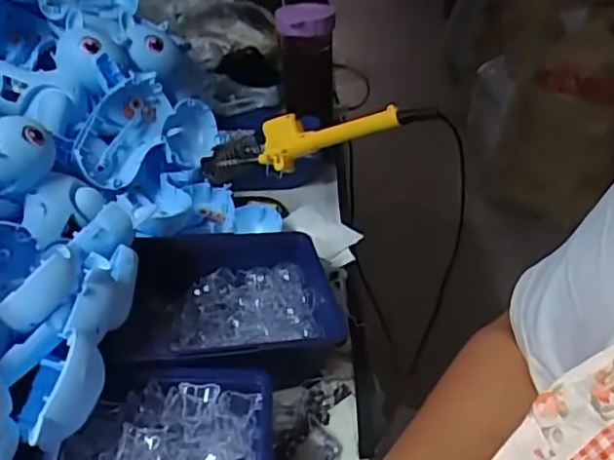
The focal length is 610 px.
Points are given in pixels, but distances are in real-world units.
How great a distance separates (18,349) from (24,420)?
1.77 inches

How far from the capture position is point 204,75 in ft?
2.396

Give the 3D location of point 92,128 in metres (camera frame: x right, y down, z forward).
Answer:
(-0.203, -0.096, 0.580)

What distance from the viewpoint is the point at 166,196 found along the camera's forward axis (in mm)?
608

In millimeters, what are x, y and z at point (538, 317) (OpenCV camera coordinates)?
(124, 47, 328)

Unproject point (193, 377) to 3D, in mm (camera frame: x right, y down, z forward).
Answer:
(-75, 97, 404)

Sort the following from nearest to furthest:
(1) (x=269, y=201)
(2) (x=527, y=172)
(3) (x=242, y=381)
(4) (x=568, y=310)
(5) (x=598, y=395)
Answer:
(5) (x=598, y=395)
(4) (x=568, y=310)
(3) (x=242, y=381)
(1) (x=269, y=201)
(2) (x=527, y=172)

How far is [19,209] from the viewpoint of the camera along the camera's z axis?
52.2 centimetres

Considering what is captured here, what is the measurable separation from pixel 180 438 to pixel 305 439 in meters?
0.093

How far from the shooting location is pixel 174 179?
2.040 feet

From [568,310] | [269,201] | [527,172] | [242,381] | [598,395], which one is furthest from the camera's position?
[527,172]

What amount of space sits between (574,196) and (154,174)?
1.228 metres

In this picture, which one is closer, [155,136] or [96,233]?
[96,233]

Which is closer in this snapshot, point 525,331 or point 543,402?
point 543,402

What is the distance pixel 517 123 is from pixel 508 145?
7.1 cm

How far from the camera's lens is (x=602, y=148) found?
1552 millimetres

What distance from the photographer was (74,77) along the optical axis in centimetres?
59.6

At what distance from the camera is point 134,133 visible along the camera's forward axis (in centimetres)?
61.6

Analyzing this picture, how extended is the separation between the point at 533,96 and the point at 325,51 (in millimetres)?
994

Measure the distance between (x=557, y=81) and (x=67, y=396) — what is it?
4.967ft

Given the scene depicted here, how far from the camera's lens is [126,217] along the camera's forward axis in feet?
1.476

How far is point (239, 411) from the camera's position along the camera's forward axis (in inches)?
15.69

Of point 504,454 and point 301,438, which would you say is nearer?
point 504,454
